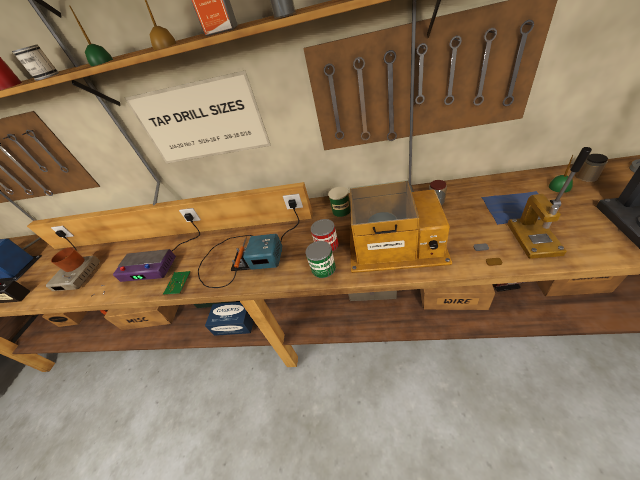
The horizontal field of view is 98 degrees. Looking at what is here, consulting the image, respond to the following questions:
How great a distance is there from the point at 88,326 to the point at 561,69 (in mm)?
3081

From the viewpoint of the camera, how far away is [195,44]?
0.952 m

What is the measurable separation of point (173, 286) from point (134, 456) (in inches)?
46.65

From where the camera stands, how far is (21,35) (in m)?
1.135

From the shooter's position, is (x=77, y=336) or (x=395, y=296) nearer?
(x=395, y=296)

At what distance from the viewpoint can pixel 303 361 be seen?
1.849 metres

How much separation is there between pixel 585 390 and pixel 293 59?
214.3 centimetres

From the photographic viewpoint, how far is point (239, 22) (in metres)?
1.063

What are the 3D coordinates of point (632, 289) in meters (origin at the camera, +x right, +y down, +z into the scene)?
(1.617, 0.256, 1.443)

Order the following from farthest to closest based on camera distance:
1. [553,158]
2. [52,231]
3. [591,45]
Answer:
[52,231]
[553,158]
[591,45]

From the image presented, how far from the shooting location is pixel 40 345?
1.984 metres

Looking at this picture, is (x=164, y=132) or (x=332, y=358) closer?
(x=164, y=132)

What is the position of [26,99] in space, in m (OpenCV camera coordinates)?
(-1.386, -0.664, 1.317)

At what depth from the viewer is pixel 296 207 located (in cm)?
142.6

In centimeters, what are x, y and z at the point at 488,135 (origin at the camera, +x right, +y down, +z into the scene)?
(79.2, -49.1, 131.0)

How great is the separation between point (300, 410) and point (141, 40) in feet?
6.487

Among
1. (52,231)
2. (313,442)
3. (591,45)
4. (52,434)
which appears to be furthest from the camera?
(52,434)

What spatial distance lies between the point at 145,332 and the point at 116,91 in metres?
1.456

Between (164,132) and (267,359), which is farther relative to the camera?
(267,359)

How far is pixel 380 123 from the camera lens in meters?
1.292

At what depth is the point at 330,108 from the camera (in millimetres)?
1258

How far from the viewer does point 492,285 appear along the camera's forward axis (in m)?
1.445

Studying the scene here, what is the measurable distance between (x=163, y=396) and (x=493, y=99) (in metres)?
2.530
